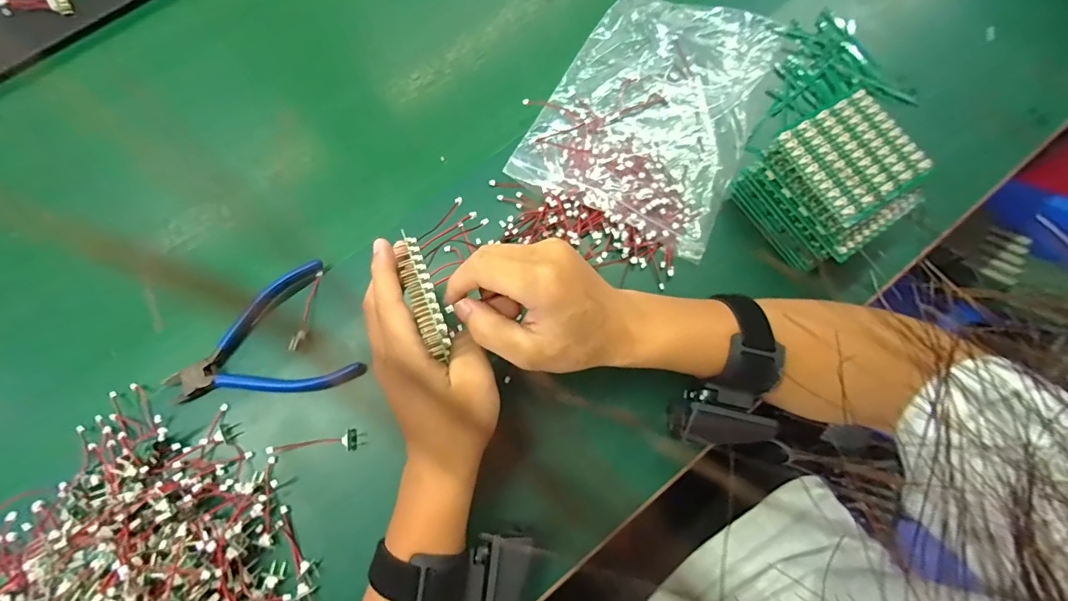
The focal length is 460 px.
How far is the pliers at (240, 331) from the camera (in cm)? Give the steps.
Opposite edges: (165, 384), (367, 367)
True span parallel to the image plane ≈ 15.6 cm
Span in the image = √((367 - 165)² + (384 - 367)²) = 203 px
Depth = focal length × true span / span in the image = 460 × 15.6 / 203 = 35.3 cm
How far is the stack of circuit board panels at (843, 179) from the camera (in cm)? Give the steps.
Opposite edges: (765, 239), (899, 126)
True span parallel to the image plane ≈ 13.3 cm
Span in the image = √((899 - 765)² + (239 - 126)²) = 175 px
Depth = focal length × true span / span in the image = 460 × 13.3 / 175 = 35.0 cm
